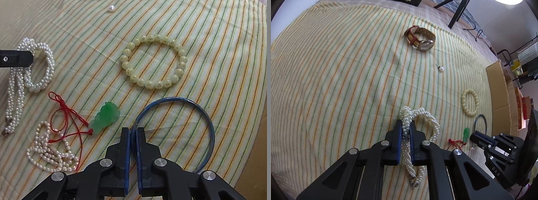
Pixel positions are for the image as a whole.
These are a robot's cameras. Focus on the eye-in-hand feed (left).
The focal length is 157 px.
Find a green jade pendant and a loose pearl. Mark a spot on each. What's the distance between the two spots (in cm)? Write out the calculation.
Green jade pendant: pixel (105, 117), depth ≈ 12.9 cm
Loose pearl: pixel (111, 8), depth ≈ 17.2 cm
Gap in the image plane ≈ 12.4 cm
Depth gap = 17.2 − 12.9 = 4.3 cm
Straight-line distance = √(gap in the image plane² + depth gap²) = √(12.4² + 4.3²) = 13.1 cm
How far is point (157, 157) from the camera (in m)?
0.086
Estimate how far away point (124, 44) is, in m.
0.154
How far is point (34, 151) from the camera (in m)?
0.125
